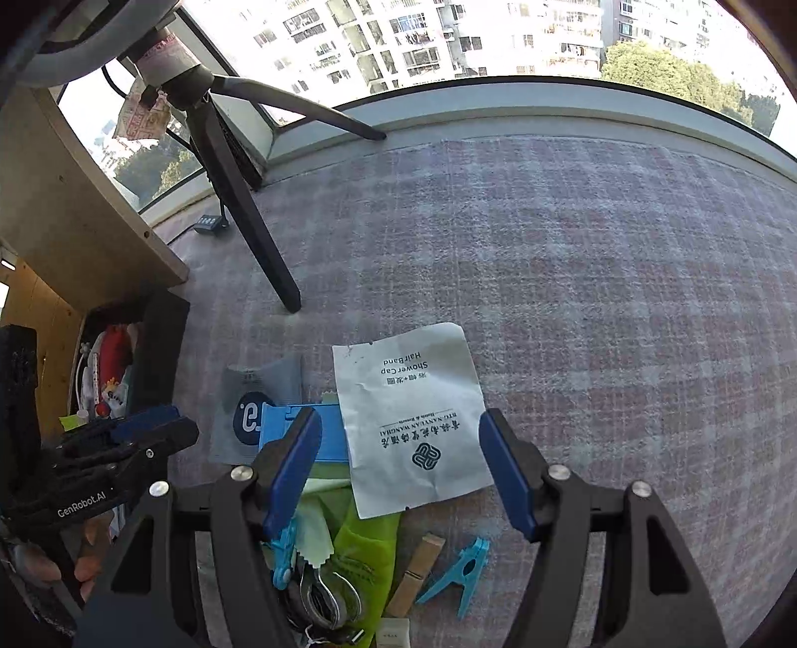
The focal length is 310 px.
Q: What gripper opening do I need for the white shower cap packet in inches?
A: 2.9 inches.
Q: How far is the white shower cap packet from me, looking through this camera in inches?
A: 6.1 inches.
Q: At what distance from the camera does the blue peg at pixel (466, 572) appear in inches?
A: 4.7 inches.
